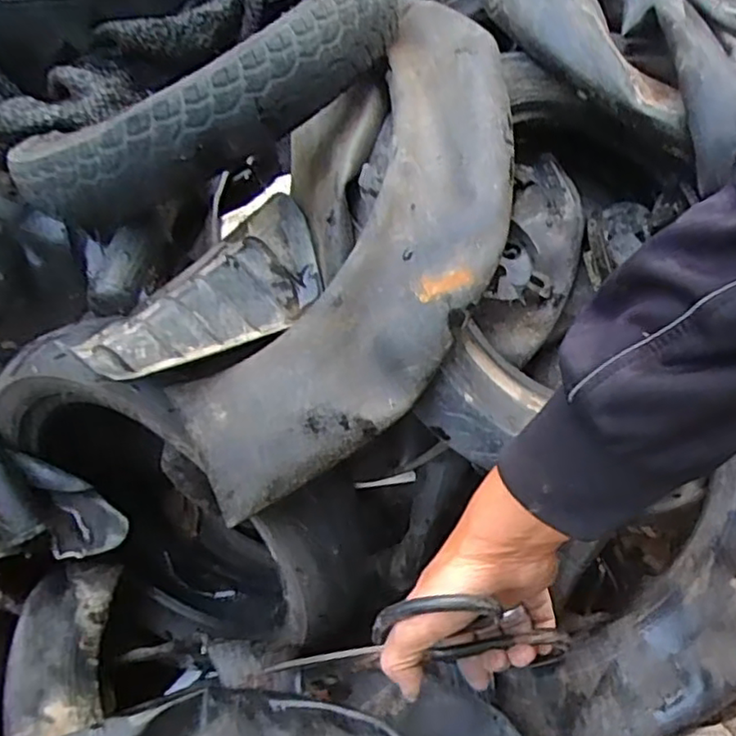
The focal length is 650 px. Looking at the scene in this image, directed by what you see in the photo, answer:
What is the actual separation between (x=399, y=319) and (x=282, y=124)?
0.508 ft

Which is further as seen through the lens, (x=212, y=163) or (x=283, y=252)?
(x=283, y=252)

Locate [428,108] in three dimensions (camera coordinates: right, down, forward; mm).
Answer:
(48, -192, 483)

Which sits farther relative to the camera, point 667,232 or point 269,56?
point 269,56

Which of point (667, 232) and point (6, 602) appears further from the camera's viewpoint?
point (6, 602)

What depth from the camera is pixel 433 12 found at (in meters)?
0.568

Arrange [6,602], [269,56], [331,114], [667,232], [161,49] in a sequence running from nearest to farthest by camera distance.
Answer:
[667,232]
[269,56]
[331,114]
[6,602]
[161,49]

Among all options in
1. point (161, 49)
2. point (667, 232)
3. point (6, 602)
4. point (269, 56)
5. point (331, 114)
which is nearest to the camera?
point (667, 232)

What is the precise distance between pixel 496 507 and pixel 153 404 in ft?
0.811

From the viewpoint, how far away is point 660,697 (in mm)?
462

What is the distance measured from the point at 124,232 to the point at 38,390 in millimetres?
138

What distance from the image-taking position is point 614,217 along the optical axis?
0.566 metres

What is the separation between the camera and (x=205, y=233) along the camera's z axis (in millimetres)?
559

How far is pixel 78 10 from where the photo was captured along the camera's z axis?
0.649m

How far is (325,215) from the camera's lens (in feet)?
1.576

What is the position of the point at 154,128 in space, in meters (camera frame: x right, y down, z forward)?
(-0.132, -0.153, 0.444)

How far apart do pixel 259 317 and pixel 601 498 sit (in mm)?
277

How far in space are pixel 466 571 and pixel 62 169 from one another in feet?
1.239

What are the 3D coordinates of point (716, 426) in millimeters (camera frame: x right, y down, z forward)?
(160, 27, 276)

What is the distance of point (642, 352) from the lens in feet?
0.949

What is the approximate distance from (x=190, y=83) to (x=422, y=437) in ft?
0.972

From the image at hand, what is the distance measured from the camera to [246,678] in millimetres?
517

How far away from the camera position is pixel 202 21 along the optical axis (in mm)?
642
